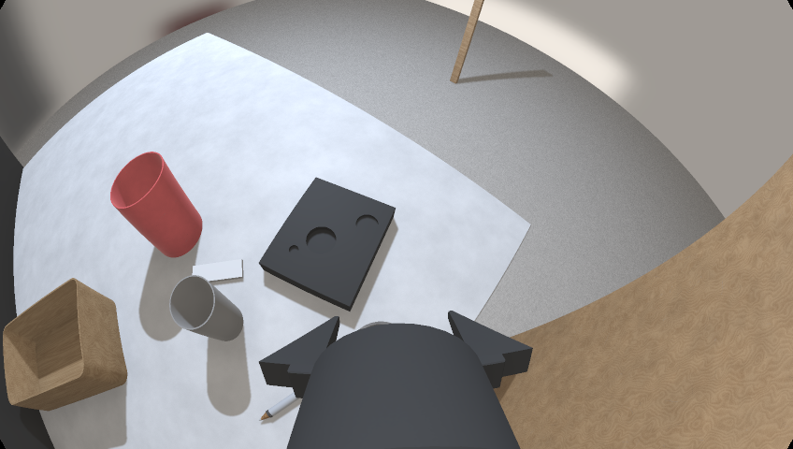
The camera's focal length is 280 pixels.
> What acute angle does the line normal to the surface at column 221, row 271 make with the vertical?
0 deg.
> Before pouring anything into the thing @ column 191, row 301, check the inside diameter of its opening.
54 millimeters.
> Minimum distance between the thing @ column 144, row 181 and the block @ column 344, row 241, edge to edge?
121 millimeters.
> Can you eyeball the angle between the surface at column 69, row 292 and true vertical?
0 deg.
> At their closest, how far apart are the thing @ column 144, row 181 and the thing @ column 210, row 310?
96 millimeters.
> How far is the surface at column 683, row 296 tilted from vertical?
0 deg.
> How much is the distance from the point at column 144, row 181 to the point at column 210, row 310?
205 millimeters.
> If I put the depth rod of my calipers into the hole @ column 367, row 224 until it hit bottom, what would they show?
4 millimeters.
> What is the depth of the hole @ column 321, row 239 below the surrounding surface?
7 millimeters.
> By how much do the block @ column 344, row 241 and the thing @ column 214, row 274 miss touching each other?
29 millimeters.
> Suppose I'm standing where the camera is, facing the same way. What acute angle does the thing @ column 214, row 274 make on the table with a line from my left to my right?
15 deg.
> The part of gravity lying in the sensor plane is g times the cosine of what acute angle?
58 deg.
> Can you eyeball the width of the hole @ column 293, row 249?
13 millimeters.
